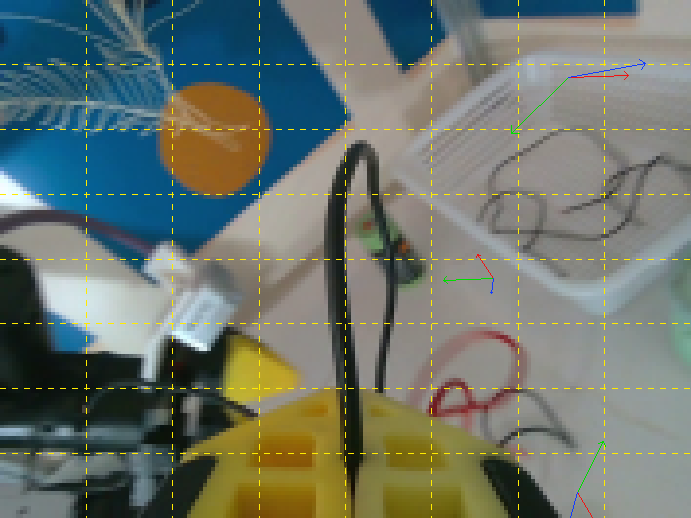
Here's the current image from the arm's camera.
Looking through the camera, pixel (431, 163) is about 59.1 cm away.
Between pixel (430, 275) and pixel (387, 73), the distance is 34.1 cm.
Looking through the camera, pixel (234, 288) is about 24.3 cm away.
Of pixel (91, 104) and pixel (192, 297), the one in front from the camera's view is pixel (192, 297).
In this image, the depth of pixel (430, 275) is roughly 55.5 cm.
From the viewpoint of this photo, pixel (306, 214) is 72.5 cm away.
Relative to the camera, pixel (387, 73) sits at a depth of 67.2 cm.
